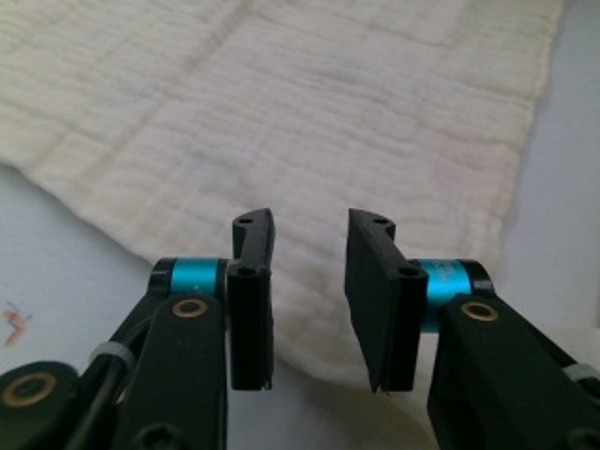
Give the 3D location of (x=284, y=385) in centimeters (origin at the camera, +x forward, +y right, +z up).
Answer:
(11.1, -0.5, -4.4)

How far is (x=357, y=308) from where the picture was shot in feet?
0.306

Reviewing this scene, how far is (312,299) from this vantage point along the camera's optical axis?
12.5cm

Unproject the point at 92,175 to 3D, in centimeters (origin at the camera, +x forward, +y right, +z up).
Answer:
(14.2, -7.5, 1.8)

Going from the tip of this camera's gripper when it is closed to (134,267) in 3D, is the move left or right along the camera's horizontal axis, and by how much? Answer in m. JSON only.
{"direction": "left", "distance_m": 0.053}

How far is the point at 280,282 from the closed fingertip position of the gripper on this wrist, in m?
0.018

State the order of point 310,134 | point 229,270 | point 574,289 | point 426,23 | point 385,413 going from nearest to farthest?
1. point 229,270
2. point 385,413
3. point 574,289
4. point 310,134
5. point 426,23

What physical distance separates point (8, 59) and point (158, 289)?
0.165 meters

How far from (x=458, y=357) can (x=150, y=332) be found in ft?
0.159

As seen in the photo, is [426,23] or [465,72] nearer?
[465,72]

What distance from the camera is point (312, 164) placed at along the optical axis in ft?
0.508

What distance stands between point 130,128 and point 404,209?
0.358ft

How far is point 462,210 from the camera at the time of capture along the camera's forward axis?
15.0cm

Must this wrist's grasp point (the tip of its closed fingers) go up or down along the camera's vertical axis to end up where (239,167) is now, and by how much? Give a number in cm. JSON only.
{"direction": "up", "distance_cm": 2.9}

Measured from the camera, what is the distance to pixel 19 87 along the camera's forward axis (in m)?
0.164

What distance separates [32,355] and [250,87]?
0.129m

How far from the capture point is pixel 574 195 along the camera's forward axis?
0.522 ft

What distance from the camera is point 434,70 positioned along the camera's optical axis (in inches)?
7.61

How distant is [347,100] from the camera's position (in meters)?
0.176

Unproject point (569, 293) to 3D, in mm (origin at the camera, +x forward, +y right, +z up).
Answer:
(136, 86, -22)

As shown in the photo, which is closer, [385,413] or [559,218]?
[385,413]

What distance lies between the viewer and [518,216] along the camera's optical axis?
15.1 cm

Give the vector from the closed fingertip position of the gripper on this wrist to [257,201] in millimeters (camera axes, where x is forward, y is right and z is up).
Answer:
(29, -16, 16)

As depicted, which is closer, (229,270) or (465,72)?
(229,270)

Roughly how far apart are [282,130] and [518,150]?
0.095 m

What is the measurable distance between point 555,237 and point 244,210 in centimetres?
10.9

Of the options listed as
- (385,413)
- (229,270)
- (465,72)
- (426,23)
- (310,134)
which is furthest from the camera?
(426,23)
